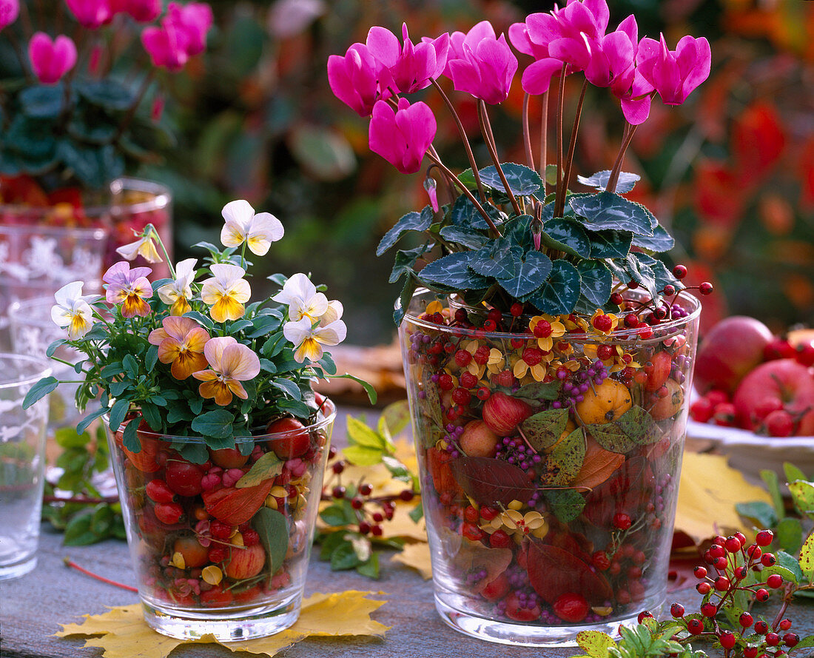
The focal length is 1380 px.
please estimate depth for the berry-filled glass near 547,461
[A] 19.8 cm
[B] 30.3 cm
[C] 71.1 cm
[D] 46.4 cm
C
Would the berry-filled glass near 547,461 go between two walls 30 cm apart?
[A] Yes
[B] No
A
Measure the width of the viola plant near 210,419 from the image.
[A] 38.9 cm
[B] 83.0 cm
[C] 18.3 cm
[D] 176.8 cm
C
Length of the glass rim near 567,336 (longest side)?
[A] 23.4 cm
[B] 15.2 cm
B
For this photo, is the red apple near 730,352 or the cyclamen flower stem near 570,149 closer to the camera?
[A] the red apple
[B] the cyclamen flower stem
B
